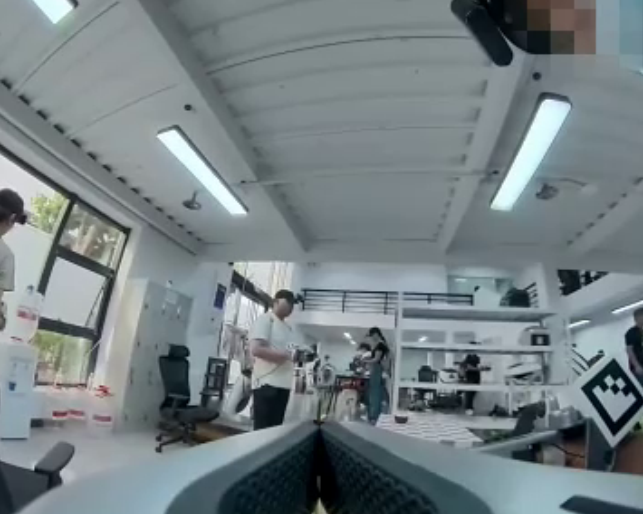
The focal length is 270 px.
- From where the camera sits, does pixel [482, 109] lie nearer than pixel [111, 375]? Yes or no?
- Yes
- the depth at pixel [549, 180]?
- The depth is 2.34 metres.
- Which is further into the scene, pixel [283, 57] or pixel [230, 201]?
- Pixel [230, 201] is farther.
